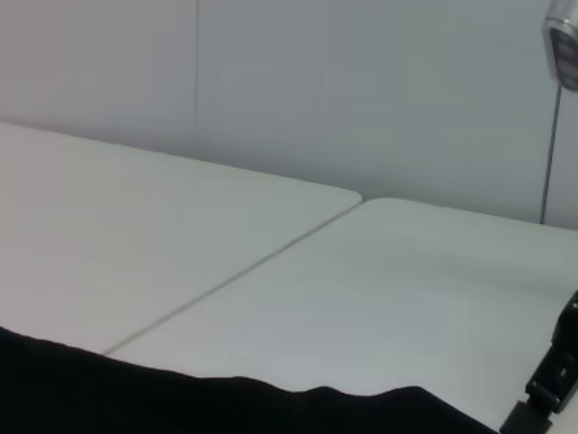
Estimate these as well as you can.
the point at [346, 159] distance from viewpoint: 95.0 cm.
the point at [2, 86] to the point at [224, 6] dist: 30.8 cm.
depth to the point at [8, 11]: 106.4 cm.
the point at [349, 171] distance to camera: 95.3 cm.
the point at [374, 122]–the point at [346, 159] distance: 5.1 cm.
the point at [224, 6] depth from viewpoint: 95.8 cm.
farther one between the point at [17, 111] and the point at [374, 122]: The point at [17, 111].
straight-line distance the point at [17, 111] to the point at [8, 11]: 11.6 cm.
